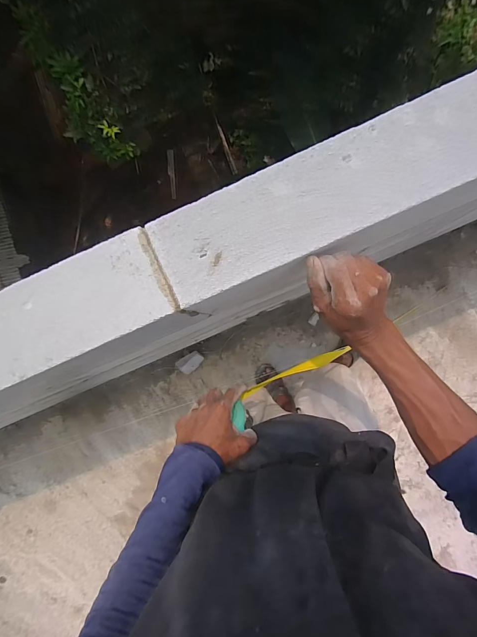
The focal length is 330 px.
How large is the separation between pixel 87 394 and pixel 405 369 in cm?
143.4

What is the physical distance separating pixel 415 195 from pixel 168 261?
0.27m

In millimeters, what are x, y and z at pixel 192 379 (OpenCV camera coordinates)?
(-197, 277, 1454)

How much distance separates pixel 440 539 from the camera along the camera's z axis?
2.165 feet

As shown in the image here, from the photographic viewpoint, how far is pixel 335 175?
34.1cm

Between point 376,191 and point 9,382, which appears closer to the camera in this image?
point 376,191

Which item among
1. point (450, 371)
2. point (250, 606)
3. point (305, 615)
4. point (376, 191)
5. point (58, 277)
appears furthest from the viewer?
point (450, 371)

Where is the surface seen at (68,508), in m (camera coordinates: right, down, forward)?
(-0.787, 0.892, 1.526)

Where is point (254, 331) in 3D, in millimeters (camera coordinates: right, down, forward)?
(76, 62, 1428)

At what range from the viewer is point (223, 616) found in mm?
202

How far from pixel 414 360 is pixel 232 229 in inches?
10.06

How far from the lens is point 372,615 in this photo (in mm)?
176

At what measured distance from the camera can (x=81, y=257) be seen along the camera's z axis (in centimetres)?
36.9

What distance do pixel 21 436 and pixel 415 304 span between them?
73.95 inches

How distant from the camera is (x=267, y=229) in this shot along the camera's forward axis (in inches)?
13.71

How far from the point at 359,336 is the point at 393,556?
0.22 meters

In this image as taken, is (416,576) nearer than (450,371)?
Yes

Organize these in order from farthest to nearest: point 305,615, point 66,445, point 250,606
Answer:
point 66,445, point 250,606, point 305,615

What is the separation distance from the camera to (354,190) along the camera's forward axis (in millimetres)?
340

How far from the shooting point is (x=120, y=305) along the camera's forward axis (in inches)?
14.39

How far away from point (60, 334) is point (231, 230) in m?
0.22

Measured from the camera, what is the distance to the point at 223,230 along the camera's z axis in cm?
35.3
